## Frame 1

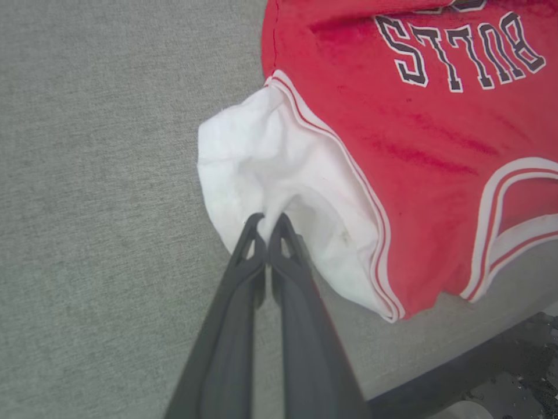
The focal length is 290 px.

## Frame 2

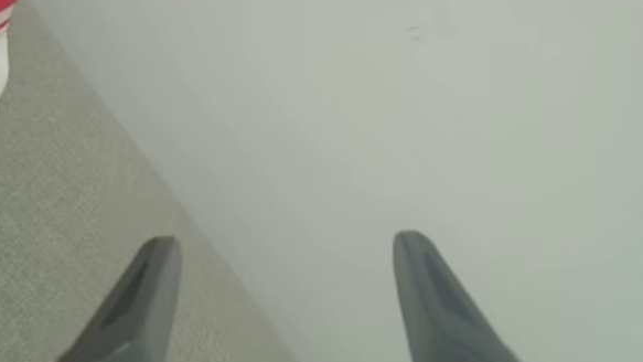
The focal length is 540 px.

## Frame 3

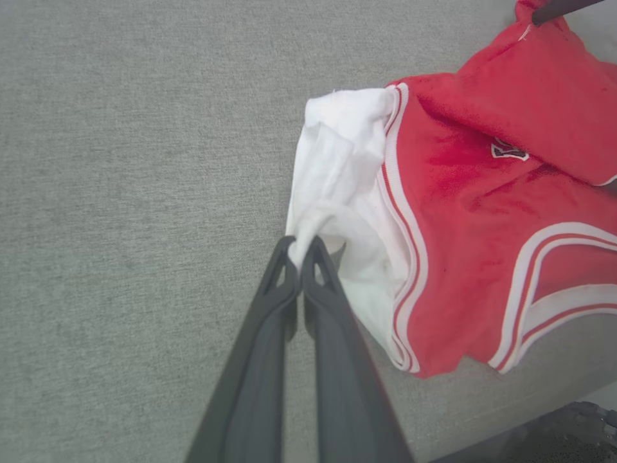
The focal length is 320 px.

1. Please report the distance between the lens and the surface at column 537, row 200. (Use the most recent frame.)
218 mm.
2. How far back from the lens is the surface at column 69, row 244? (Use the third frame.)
157 mm.
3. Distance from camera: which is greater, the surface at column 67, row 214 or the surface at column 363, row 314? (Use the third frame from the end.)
The surface at column 363, row 314.
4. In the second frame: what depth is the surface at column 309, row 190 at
662 mm.
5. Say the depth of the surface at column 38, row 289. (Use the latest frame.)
149 mm.
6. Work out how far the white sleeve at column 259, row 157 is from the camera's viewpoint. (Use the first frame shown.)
157 mm.
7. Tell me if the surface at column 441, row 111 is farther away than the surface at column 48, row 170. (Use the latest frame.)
Yes.
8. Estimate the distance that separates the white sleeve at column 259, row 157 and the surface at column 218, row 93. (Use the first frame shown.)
59 mm.
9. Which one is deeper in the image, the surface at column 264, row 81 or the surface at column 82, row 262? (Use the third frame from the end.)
The surface at column 264, row 81.
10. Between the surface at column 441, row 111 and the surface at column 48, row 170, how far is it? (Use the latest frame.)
239 mm.
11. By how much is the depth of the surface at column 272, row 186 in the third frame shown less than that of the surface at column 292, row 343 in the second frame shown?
557 mm.
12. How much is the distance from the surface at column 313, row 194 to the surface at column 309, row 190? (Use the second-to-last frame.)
8 mm.
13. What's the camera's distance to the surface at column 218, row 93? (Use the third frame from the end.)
180 mm.
